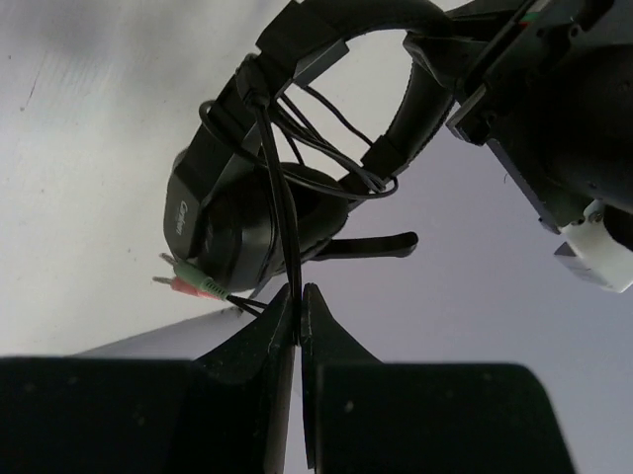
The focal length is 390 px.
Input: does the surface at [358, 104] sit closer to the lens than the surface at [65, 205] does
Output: Nope.
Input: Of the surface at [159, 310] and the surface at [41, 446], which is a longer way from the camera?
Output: The surface at [159, 310].
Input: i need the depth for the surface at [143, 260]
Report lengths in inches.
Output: 18.3 inches.
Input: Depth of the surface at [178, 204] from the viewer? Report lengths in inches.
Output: 8.4 inches.
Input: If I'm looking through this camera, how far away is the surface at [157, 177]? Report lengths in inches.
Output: 14.8 inches.
